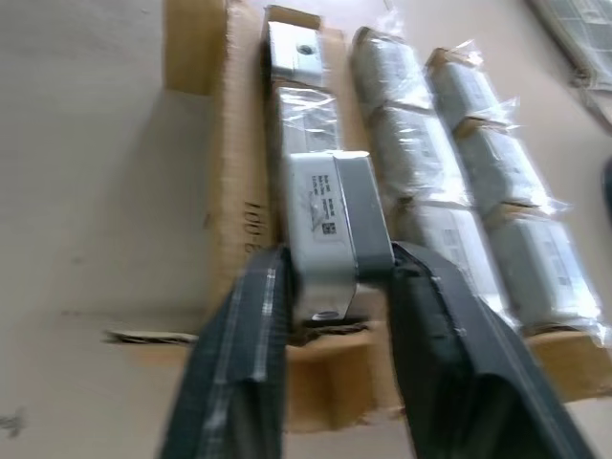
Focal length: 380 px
<question>is point <323, 416> behind point <322, 260> depth-wise</question>
<answer>Yes.</answer>
<question>Estimate the distance from the camera to point <381, 251>. Answer in a sentence.</question>
<answer>From the viewpoint of this photo, point <381, 251> is 88 mm away.</answer>
<question>Roughly how far is point <272, 88> from point <117, 161> in the actual scene? Answer in a sentence.</question>
<answer>A string stretched from point <272, 88> to point <117, 161> would measure 72 mm.</answer>
<question>What's the z-distance of point <117, 161> from the camera? Answer in a sentence.</question>
<answer>Looking through the camera, point <117, 161> is about 158 mm away.</answer>
<question>Estimate how far from the lens point <272, 88> is. Answer in a sentence.</question>
<answer>The depth of point <272, 88> is 145 mm.</answer>
